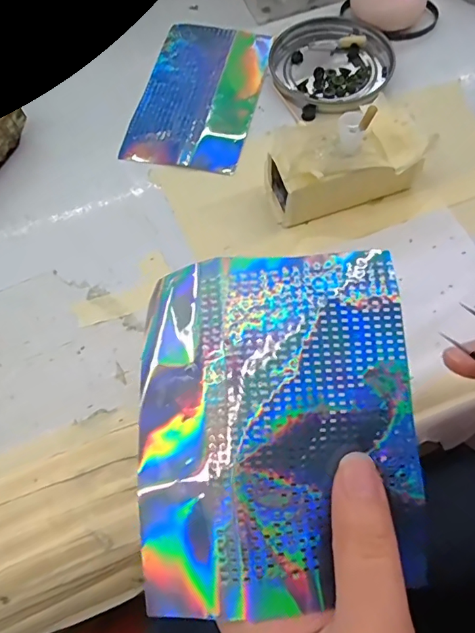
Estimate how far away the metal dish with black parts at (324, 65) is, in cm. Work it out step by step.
Edges: (268, 64), (395, 64)
True size ≈ 8.5 cm
Apparent size = 395 - 268 = 127 px
Focal length ≈ 470 px
Depth = focal length * true size / apparent size = 470 * 8.5 / 127 = 31.5 cm
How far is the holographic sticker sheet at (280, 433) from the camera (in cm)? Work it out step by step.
Edges: (277, 257), (277, 619)
True size ≈ 13.1 cm
Apparent size = 619 - 257 = 362 px
Depth = focal length * true size / apparent size = 470 * 13.1 / 362 = 17.0 cm
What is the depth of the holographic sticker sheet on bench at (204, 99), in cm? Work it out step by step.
Edges: (218, 27), (173, 165)
True size ≈ 9.6 cm
Apparent size = sqrt((218 - 173)^2 + (165 - 27)^2) = 145 px
Depth = focal length * true size / apparent size = 470 * 9.6 / 145 = 31.1 cm
